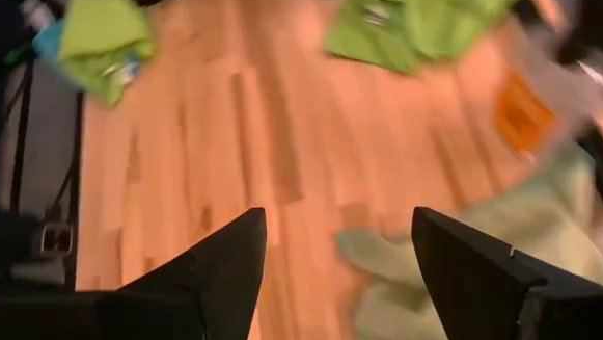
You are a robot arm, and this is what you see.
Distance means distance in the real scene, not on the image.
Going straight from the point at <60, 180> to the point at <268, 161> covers 0.42 m.
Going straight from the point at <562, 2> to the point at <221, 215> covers 0.52 m.
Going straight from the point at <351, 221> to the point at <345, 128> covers 0.13 m.
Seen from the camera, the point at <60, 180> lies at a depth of 0.62 m.
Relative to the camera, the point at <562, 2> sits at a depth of 0.39 m.
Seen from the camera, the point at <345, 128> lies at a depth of 0.45 m.
